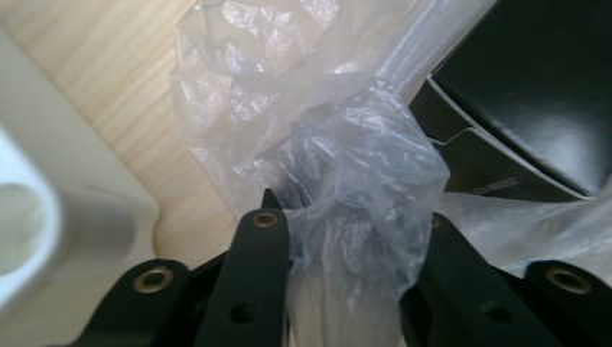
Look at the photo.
**Does pixel <563, 129> or pixel <221, 161> sit farther from the camera?**
Pixel <221, 161>.

**Tell me if the dark box at <533, 93> is nearer to the camera than 0.038 metres.**
No.

**Is the separation between pixel <494, 245> and the camera under 0.06 metres?**
No.

**Between pixel <26, 289> and pixel <191, 68>, which is nearer the lens?**
Pixel <26, 289>.

**Which is the more distant of pixel <179, 178> and pixel <68, 298>?**
Pixel <179, 178>.

**Can you measure pixel <494, 245> to the dark box at <533, 93>?**
0.047 metres.

